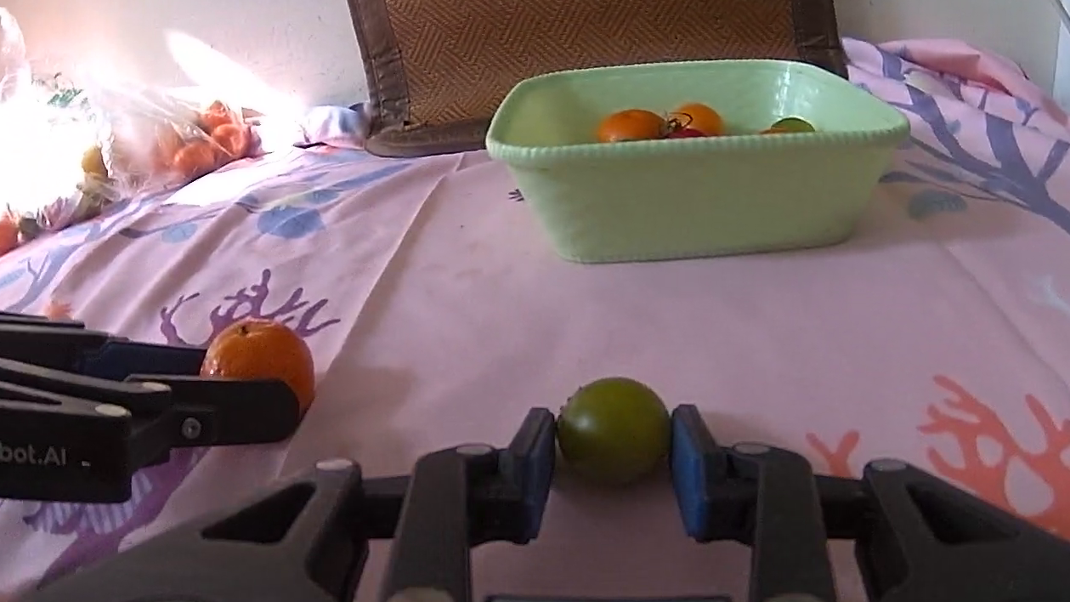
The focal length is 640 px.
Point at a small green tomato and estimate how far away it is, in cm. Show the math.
Pixel: (613, 429)
Opposite edges: (614, 377), (614, 486)
Apparent size = 486 - 377 = 109 px
Actual size ≈ 2.5 cm
Distance = focal length × actual size / apparent size = 640 × 2.5 / 109 = 14.7 cm
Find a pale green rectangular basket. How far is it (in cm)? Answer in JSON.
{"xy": [688, 204], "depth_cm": 23.6}
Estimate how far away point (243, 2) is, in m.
0.479
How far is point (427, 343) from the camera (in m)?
0.218
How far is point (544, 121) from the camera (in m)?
0.349
